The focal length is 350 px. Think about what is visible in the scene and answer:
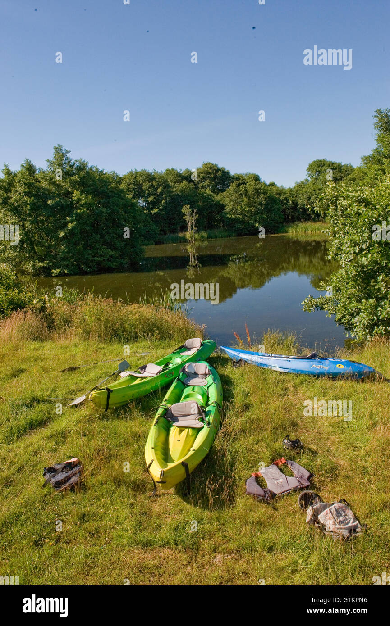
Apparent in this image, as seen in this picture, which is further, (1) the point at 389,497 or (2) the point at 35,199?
(2) the point at 35,199

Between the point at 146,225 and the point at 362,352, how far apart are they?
1012 inches

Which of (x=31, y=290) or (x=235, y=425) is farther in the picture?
(x=31, y=290)

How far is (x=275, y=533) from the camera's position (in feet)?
10.9

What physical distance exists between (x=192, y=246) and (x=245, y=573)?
111 ft

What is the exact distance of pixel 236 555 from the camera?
10.4 ft

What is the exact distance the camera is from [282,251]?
2889 cm

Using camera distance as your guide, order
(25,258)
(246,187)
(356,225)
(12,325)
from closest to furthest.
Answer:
(356,225) < (12,325) < (25,258) < (246,187)

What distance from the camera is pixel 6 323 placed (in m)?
9.23

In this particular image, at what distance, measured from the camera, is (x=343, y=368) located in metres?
6.27

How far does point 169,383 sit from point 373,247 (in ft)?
16.9

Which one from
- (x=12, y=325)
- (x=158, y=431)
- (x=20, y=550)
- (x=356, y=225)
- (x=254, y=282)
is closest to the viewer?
(x=20, y=550)

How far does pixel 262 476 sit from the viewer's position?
4121mm

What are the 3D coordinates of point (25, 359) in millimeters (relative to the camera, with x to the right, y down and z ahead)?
(-3823, 1055, 7844)

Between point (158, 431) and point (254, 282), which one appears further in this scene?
point (254, 282)

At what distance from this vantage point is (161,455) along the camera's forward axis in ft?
13.9

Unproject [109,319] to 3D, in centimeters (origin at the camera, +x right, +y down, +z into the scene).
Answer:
(-233, 19, 945)

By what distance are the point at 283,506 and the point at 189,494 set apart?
1.03 metres

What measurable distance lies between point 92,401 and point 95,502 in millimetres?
1823

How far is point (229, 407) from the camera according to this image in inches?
217

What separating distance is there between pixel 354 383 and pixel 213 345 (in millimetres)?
3132

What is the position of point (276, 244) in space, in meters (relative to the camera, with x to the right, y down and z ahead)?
(7.99, -6.77, 34.16)

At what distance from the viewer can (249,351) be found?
758 centimetres
